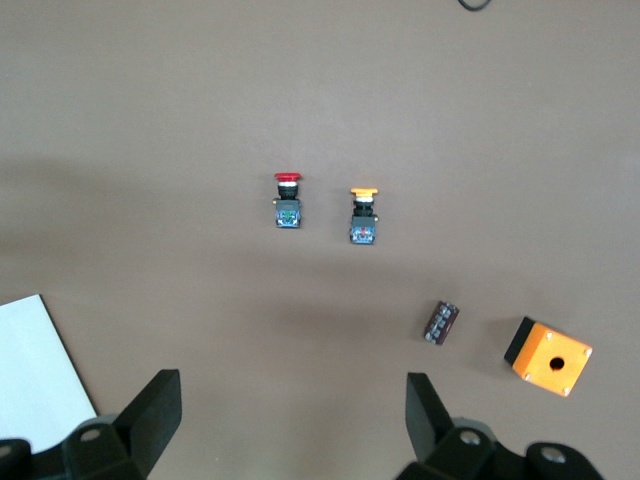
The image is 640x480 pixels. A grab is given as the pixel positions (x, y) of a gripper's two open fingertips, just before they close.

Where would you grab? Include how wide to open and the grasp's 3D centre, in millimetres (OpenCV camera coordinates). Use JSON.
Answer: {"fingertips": [[345, 215], [383, 216]], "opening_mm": 56, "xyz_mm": [62, -38, 574]}

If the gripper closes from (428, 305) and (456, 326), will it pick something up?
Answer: Yes

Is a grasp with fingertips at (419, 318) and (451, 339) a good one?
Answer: Yes

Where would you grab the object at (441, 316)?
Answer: [[430, 345], [449, 296]]

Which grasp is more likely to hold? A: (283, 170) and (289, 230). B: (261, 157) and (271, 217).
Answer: A

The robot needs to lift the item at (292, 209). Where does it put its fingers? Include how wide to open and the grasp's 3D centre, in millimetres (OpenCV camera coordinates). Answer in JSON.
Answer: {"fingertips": [[267, 200], [307, 200]], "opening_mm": 59, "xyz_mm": [-52, -61, 575]}

